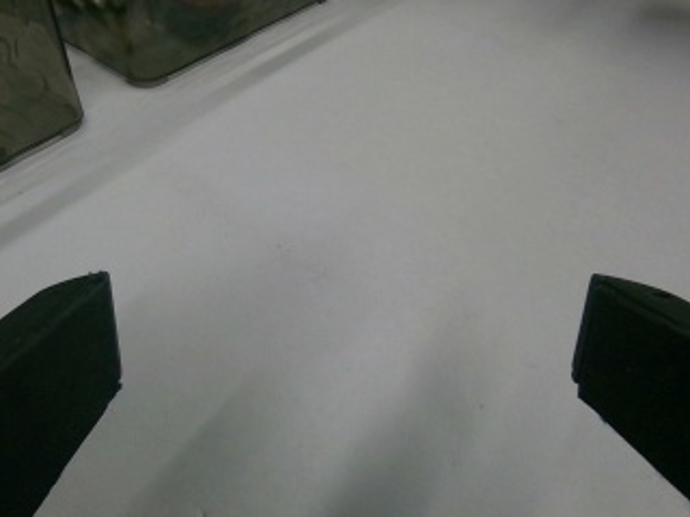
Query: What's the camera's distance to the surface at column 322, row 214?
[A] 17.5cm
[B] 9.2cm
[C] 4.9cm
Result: A
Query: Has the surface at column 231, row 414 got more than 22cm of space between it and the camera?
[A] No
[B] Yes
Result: A
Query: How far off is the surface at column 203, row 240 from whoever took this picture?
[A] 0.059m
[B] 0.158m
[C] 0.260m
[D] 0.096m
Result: B
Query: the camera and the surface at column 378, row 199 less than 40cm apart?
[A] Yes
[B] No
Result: A
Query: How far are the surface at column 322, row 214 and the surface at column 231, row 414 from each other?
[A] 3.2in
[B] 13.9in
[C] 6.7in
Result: A
